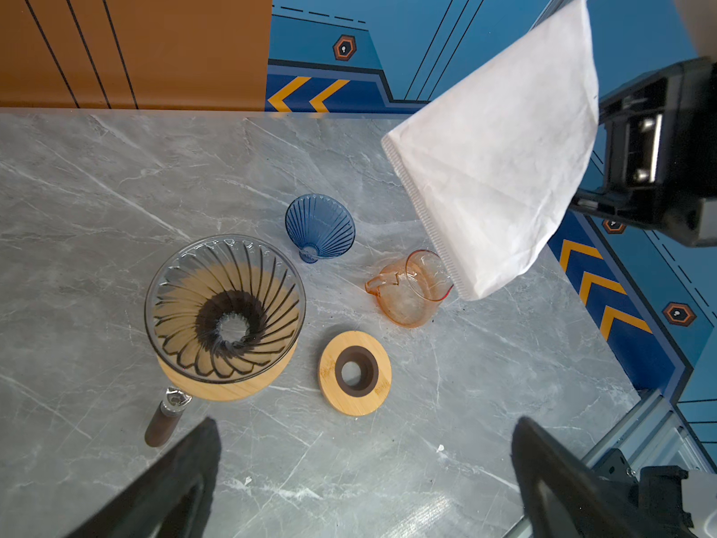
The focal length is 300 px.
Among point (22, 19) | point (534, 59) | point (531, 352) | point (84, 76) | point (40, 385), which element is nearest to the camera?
point (534, 59)

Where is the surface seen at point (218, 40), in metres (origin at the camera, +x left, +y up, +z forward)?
(0.211, 0.324, 0.457)

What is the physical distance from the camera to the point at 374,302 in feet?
1.56

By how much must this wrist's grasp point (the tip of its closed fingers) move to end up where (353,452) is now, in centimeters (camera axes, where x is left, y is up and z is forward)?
(0.8, -16.5, 28.7)

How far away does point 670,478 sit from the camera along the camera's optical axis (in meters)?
0.36

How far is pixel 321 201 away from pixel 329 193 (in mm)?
108

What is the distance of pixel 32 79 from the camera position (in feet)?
1.36

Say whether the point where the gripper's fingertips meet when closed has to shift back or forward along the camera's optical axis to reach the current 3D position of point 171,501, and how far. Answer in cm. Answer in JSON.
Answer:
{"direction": "back", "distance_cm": 2.2}

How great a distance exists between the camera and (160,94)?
0.49 metres

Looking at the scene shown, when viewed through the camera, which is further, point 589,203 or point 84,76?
point 84,76

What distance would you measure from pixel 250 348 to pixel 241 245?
8.3cm

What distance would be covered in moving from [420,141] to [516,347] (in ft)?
1.60

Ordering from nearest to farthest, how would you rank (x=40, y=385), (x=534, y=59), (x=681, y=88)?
(x=681, y=88)
(x=534, y=59)
(x=40, y=385)

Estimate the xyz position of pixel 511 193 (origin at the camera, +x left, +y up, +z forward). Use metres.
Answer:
(-0.083, 0.039, 0.160)

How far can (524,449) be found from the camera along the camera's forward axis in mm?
89

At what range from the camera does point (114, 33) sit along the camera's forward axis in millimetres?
405

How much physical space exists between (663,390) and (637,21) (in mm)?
679

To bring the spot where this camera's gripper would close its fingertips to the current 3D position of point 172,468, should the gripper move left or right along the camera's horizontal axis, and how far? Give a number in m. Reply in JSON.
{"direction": "left", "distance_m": 0.047}

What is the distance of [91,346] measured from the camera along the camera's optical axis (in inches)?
13.34

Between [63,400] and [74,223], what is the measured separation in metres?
0.20

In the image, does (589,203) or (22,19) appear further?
(22,19)

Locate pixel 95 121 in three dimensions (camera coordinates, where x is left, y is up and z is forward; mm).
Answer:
(379, 200, 444)

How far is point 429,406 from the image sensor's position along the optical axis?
0.44m

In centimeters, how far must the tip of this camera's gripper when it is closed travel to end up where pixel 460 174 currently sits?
13.0

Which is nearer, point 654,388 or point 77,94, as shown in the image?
point 77,94

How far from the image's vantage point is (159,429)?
0.28m

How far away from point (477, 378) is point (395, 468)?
18.6cm
